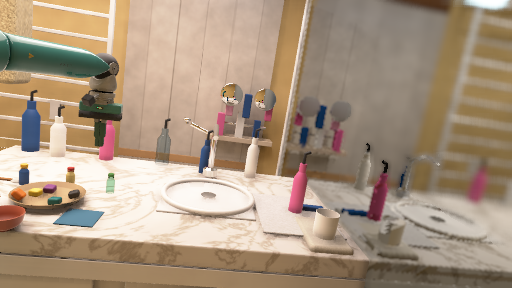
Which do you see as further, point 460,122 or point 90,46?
point 90,46

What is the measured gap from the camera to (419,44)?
0.934 meters

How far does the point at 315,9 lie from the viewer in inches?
80.37

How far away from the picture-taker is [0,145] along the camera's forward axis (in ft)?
5.541

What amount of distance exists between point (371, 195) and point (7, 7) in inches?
70.63

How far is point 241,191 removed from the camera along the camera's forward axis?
1.451m

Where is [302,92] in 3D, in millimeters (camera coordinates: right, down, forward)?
(296, -328, 2090)

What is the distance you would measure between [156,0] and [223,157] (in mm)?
1265

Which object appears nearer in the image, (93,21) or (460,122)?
(460,122)

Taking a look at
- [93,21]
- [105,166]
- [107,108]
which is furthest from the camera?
[93,21]

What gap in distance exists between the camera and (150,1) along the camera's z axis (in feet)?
7.745

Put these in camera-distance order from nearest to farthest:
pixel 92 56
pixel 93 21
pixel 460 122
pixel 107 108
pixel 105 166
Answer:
pixel 460 122 → pixel 92 56 → pixel 107 108 → pixel 105 166 → pixel 93 21

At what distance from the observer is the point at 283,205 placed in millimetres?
1367

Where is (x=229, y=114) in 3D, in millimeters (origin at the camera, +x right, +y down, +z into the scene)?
(-198, -220, 2450)

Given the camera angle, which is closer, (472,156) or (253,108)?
(472,156)

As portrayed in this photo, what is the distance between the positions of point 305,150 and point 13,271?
138.8 cm

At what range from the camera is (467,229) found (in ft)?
2.252

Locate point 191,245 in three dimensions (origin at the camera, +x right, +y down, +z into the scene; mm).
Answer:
(-190, 299, 967)

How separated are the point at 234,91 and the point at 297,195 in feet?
4.202

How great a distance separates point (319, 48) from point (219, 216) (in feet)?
3.800

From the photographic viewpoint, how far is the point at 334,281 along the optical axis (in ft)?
3.416

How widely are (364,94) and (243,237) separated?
683 millimetres

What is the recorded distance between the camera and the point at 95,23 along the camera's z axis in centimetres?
236.6
